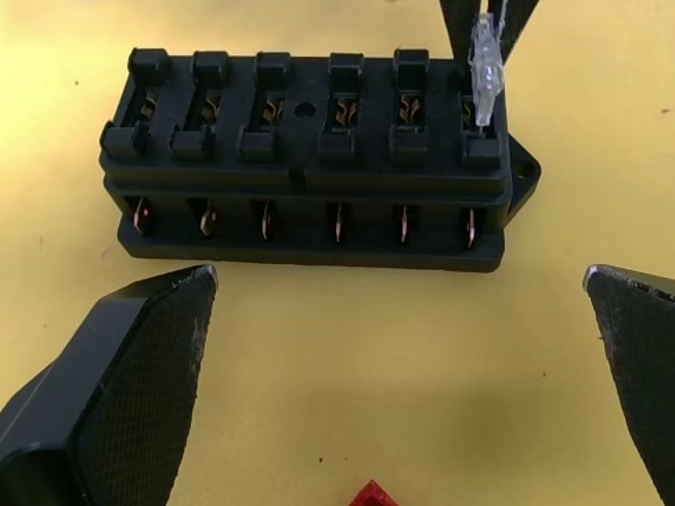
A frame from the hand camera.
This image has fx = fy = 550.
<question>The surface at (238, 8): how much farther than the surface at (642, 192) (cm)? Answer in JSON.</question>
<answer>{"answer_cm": 3.7}</answer>
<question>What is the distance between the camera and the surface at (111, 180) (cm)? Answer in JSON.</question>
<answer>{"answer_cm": 13.3}</answer>
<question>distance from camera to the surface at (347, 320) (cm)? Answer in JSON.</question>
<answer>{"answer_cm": 14.1}</answer>
